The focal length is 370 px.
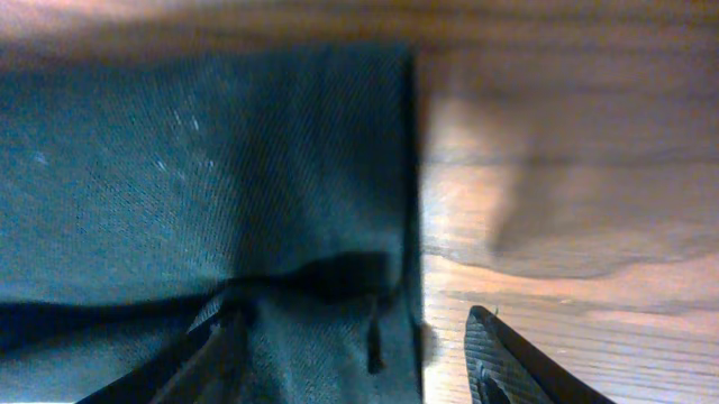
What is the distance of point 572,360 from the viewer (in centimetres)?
12.7

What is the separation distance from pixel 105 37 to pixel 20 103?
1.25 inches

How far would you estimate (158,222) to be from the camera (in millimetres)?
107

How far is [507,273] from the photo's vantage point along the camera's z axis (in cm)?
11.2

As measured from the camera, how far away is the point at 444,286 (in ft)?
0.39

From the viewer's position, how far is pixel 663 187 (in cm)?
9.2

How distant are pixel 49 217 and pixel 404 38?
0.12 metres

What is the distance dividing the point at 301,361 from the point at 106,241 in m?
0.07

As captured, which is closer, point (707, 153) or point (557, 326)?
point (707, 153)

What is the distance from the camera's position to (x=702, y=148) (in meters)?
0.09

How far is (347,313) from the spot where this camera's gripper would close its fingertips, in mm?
20

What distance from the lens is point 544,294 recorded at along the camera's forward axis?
0.11 m

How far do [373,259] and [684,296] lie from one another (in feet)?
0.30

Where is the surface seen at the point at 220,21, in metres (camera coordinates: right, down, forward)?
(-0.033, -0.043, 0.087)

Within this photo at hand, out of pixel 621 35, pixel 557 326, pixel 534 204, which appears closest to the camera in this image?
pixel 621 35

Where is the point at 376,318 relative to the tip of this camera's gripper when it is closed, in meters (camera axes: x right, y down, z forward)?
(0.007, 0.004, 0.024)

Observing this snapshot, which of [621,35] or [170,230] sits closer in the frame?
[621,35]

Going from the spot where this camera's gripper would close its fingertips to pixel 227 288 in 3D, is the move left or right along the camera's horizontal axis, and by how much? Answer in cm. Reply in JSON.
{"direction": "left", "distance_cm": 4.0}

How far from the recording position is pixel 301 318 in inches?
4.45

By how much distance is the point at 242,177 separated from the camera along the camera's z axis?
100 mm

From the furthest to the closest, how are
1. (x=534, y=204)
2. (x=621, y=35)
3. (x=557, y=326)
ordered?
(x=557, y=326) → (x=534, y=204) → (x=621, y=35)

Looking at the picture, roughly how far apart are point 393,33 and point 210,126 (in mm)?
52

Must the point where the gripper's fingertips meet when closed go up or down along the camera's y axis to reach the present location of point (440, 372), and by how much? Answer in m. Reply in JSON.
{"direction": "down", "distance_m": 0.032}

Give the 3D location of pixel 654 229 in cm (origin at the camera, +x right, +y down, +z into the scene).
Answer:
(8.1, 0.8, 9.8)

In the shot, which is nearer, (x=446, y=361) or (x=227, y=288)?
(x=227, y=288)

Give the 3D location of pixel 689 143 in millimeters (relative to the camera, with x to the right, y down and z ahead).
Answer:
(79, -14, 86)

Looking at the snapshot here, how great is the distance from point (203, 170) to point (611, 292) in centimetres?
12.6
